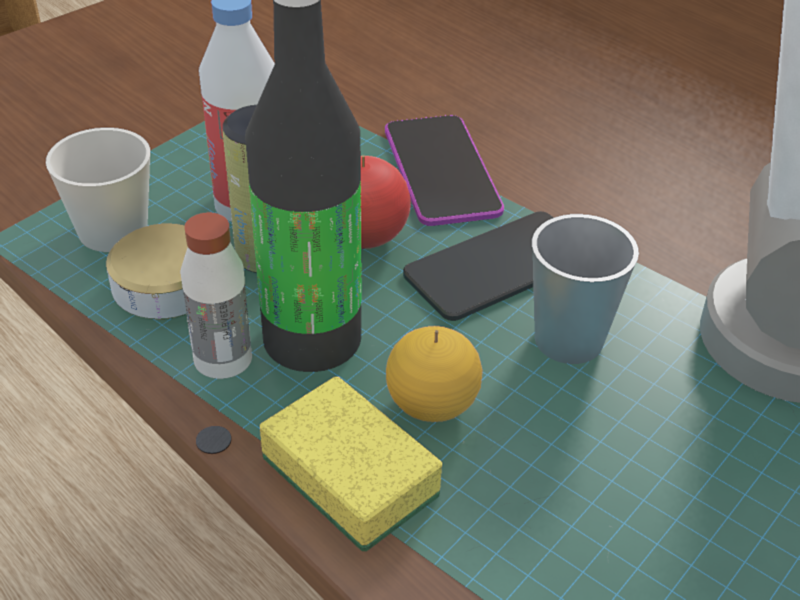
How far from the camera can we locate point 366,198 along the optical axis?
0.872 metres

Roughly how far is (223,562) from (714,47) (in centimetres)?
98.5

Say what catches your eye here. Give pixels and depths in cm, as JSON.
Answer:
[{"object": "sponge", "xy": [351, 462], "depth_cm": 70.5}, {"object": "cup", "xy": [107, 201], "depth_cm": 86.7}]

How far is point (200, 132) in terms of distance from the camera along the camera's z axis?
104.8 cm

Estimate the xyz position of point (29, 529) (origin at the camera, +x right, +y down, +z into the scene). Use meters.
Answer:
(-0.557, 0.345, 1.636)

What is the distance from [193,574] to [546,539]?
99.4 centimetres

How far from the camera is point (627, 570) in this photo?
690 millimetres

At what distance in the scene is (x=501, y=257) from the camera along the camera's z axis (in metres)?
0.905

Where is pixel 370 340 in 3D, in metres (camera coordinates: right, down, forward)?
(-0.023, 0.031, 0.840)

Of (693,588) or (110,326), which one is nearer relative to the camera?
(693,588)

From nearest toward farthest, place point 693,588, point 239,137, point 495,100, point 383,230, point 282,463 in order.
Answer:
point 693,588, point 282,463, point 239,137, point 383,230, point 495,100

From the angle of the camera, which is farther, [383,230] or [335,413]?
[383,230]

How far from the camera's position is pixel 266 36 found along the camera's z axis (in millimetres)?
1191

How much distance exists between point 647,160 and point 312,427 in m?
0.474

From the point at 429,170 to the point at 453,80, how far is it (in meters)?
0.177

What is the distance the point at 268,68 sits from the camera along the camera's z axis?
2.844ft

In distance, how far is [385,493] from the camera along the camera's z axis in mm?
687

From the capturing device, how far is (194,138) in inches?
40.95
